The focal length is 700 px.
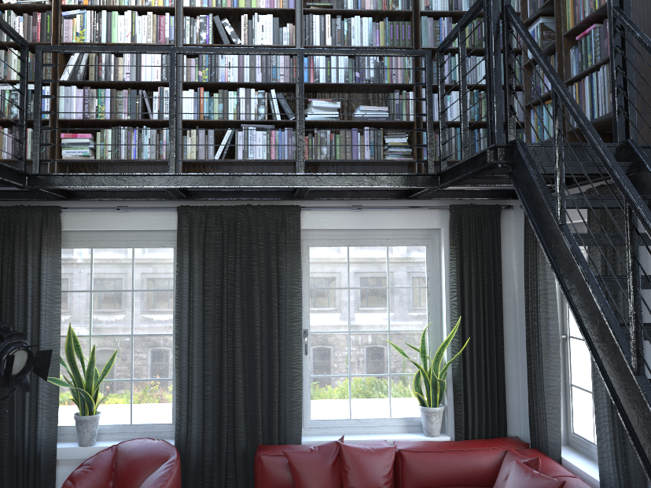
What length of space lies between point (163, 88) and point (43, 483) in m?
2.99

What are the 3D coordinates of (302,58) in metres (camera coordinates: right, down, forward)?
(-0.15, -1.22, 4.51)

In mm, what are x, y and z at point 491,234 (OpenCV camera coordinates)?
(1280, -75, 5429)

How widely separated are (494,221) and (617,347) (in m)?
3.02

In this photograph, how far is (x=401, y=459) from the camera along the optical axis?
508cm

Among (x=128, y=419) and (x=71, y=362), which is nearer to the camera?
(x=71, y=362)

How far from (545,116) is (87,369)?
3641 mm

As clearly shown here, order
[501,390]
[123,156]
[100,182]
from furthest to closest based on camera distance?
[501,390] → [123,156] → [100,182]

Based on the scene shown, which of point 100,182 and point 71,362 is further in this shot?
point 71,362

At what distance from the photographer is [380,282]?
5608 millimetres

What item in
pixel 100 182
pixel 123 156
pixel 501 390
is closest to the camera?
pixel 100 182

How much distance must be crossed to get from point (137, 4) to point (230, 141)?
1.24 metres

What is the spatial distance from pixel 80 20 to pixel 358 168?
93.2 inches

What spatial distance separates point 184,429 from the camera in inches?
205

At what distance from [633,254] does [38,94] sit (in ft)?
11.9

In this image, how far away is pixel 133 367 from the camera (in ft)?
17.8

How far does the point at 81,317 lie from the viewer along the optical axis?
5389mm

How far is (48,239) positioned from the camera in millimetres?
5127

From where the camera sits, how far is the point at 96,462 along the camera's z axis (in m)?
4.88

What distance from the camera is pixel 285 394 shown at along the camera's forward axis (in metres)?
5.29

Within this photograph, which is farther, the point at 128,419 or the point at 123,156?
the point at 128,419

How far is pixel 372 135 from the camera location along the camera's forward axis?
522 cm

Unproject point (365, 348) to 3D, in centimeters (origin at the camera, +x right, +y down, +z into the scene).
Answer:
(32, 82, 559)
